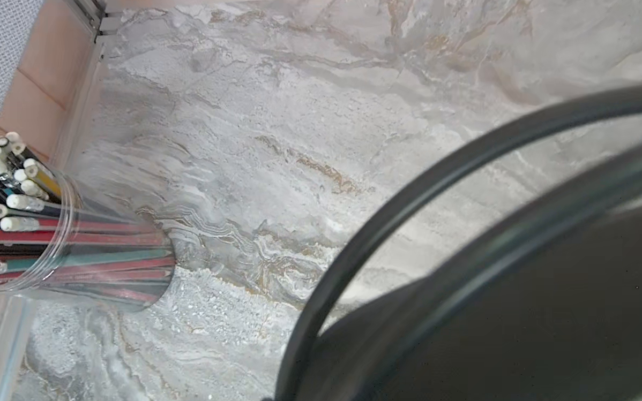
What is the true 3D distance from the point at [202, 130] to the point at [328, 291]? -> 35.3 cm
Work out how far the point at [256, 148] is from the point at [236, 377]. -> 21.0 cm
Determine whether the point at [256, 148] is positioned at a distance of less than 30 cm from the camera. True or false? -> false
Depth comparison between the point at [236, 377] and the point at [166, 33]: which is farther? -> the point at [166, 33]
